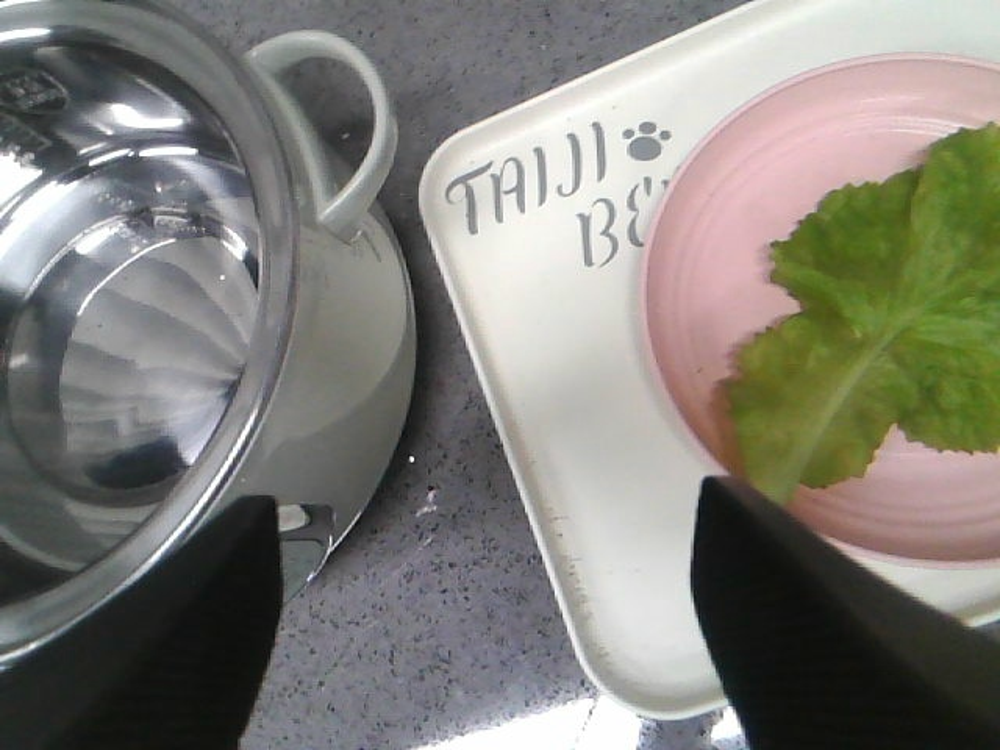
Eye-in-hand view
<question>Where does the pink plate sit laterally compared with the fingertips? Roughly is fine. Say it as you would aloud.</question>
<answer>right by sixteen centimetres</answer>
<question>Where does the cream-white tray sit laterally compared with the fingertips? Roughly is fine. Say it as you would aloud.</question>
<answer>right by three centimetres</answer>
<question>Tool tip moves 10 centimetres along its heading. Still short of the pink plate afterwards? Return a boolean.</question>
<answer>true</answer>
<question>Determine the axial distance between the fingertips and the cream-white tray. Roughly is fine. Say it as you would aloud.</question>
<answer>twenty-five centimetres</answer>
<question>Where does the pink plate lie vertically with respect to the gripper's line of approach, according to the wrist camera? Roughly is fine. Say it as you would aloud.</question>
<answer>up by four centimetres</answer>
